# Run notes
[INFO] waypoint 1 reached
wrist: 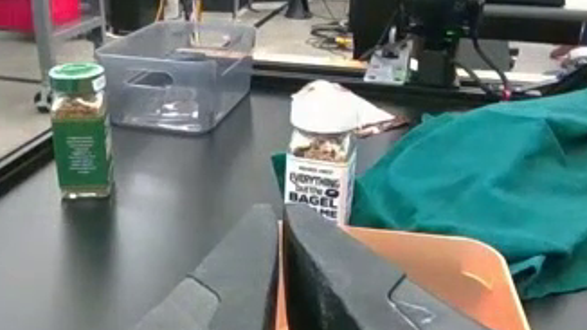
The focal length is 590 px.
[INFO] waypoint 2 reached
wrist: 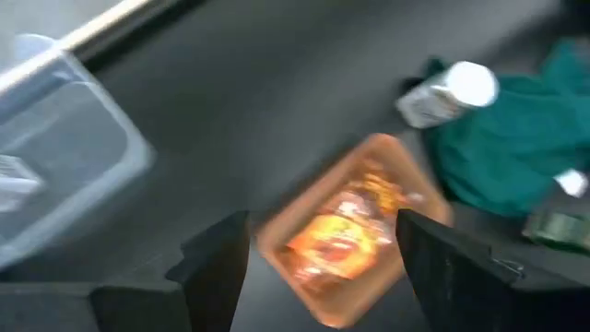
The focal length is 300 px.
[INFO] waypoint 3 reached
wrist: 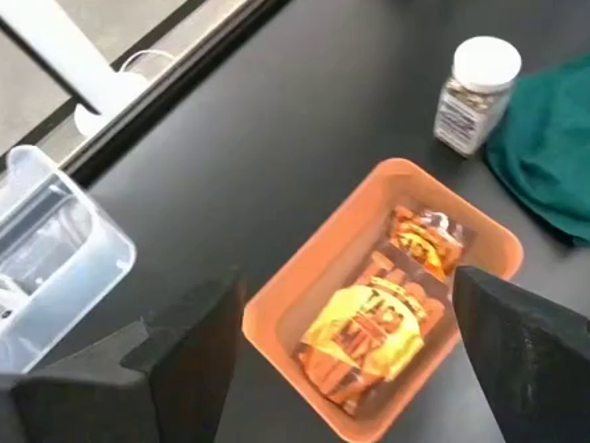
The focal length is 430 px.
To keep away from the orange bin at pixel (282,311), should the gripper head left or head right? right
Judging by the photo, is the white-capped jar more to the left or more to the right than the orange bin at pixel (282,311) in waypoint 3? right
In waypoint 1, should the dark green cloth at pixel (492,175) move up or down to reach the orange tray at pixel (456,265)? down
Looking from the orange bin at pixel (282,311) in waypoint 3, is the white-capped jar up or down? up
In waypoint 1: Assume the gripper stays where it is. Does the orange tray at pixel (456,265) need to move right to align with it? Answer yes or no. no
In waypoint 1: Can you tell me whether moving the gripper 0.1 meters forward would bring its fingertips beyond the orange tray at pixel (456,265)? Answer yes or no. no
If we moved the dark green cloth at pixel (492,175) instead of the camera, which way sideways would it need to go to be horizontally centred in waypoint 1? left
